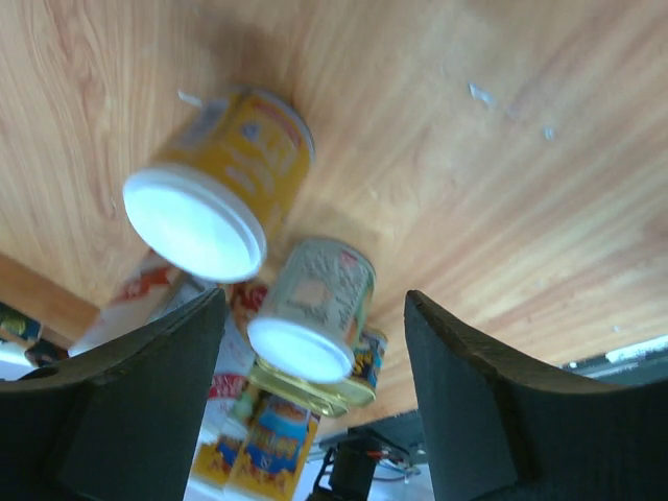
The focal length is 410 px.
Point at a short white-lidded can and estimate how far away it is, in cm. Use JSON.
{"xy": [305, 329], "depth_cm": 22.9}
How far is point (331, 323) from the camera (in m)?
0.24
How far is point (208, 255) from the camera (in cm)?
18.5
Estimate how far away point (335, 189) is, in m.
0.23
